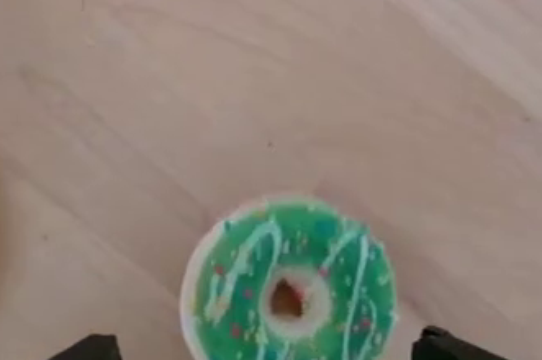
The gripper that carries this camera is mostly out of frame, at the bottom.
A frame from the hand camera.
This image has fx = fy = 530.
forward distance from the fingertips along the gripper's pointing direction to the green donut @ <287, 300>: 0.015m
lateral correction for the green donut @ <287, 300>: right by 0.005m
